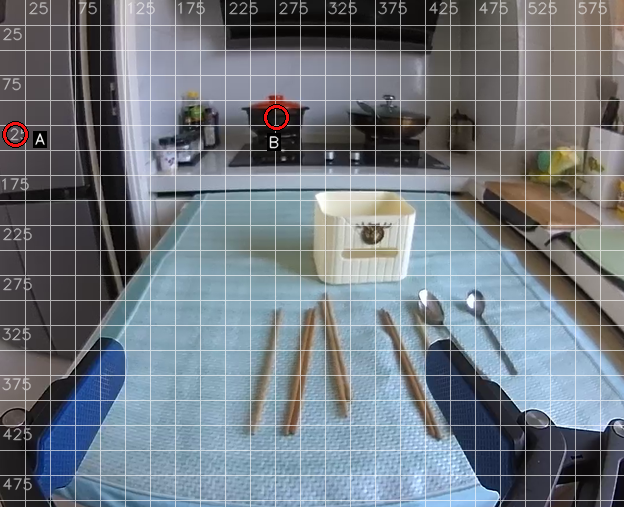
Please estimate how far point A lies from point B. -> Around 94.3 cm.
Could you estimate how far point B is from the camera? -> 119.4 cm or so.
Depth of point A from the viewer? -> 85.6 cm, roughly.
